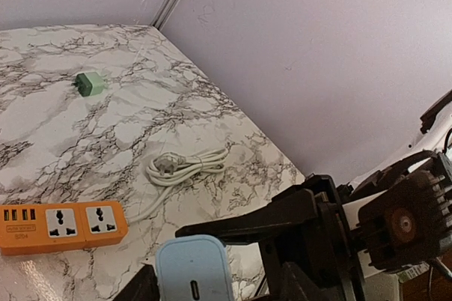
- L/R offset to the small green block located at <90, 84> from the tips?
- 23 centimeters to the left
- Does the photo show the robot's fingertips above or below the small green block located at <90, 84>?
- below
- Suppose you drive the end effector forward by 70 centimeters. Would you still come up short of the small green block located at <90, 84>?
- no
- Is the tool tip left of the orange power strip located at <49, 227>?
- no
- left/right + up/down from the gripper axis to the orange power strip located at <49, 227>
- 18 centimeters to the left; 9 centimeters down
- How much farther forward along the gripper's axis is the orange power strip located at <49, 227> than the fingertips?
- 10 centimeters
